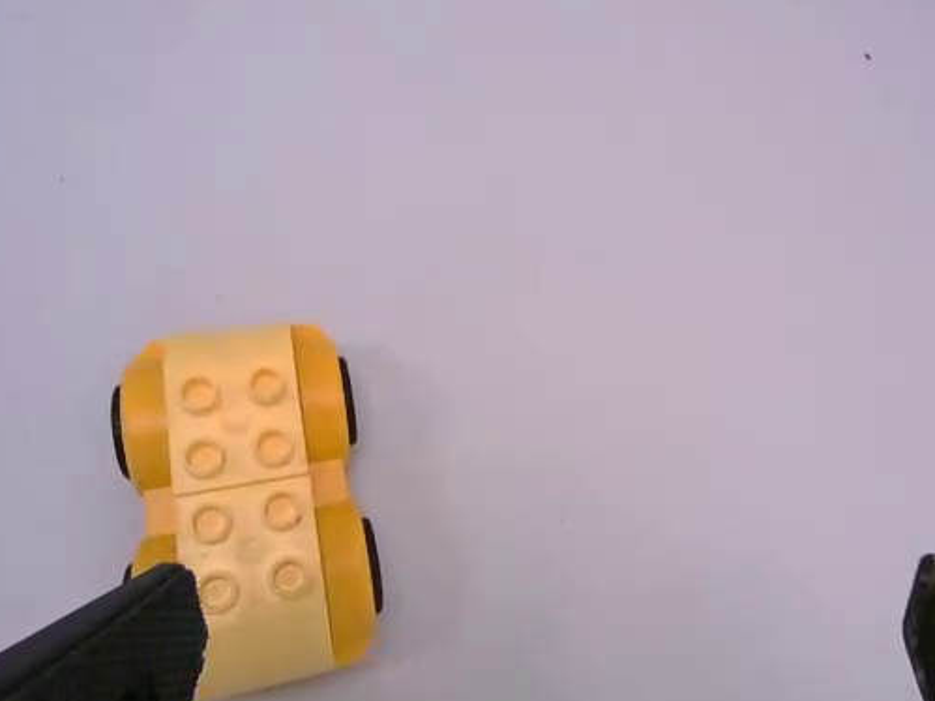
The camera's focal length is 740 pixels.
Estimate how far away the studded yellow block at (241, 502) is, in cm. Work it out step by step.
Actual span ≈ 8.8 cm
Endpoints: (212, 334), (274, 683)
Span in pixels = √((274 − 212)² + (683 − 334)²) = 354 px
Depth = focal length × actual span ÷ span in pixels = 740 × 8.8 ÷ 354 = 18.4 cm
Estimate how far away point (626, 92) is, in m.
0.308
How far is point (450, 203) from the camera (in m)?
0.266
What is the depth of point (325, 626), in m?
0.177
